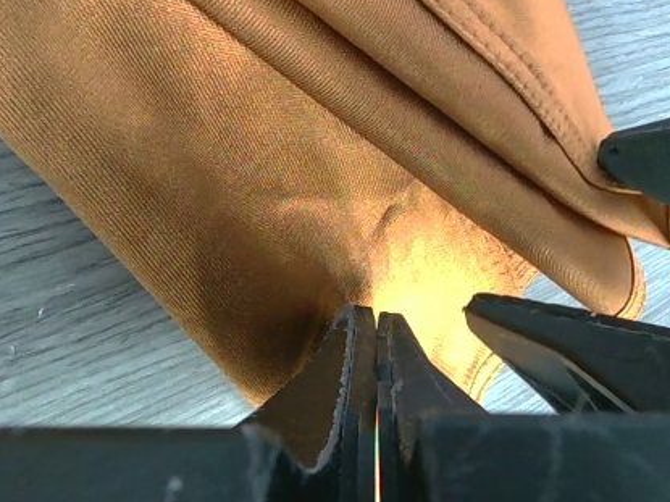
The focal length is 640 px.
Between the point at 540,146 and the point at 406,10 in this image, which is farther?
the point at 540,146

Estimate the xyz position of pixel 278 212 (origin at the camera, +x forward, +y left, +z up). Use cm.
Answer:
(13.0, 1.1, 0.8)

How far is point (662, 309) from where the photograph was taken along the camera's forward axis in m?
0.267

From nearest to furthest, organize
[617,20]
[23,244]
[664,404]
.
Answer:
[664,404] → [23,244] → [617,20]

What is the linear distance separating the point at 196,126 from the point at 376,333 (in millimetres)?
58

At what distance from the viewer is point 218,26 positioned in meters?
0.110

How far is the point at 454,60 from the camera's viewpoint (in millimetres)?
122

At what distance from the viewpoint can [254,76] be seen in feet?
0.381

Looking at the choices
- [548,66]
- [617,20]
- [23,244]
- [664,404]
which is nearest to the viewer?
[664,404]

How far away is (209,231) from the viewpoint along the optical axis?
0.395 feet

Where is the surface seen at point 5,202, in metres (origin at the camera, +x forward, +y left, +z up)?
(0.108, 0.054, 0.008)

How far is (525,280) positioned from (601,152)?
4.4cm

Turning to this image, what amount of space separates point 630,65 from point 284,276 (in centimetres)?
13.5

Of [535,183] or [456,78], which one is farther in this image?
[535,183]

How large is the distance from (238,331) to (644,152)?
0.346 ft

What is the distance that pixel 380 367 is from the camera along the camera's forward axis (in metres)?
0.111

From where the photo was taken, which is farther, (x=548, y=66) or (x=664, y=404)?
(x=548, y=66)

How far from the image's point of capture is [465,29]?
12.1 cm

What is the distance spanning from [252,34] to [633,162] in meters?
0.100

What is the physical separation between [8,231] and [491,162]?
0.094 m

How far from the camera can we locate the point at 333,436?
0.247ft

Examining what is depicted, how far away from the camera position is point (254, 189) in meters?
0.125

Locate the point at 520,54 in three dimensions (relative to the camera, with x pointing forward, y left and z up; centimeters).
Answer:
(13.0, -3.9, 4.1)
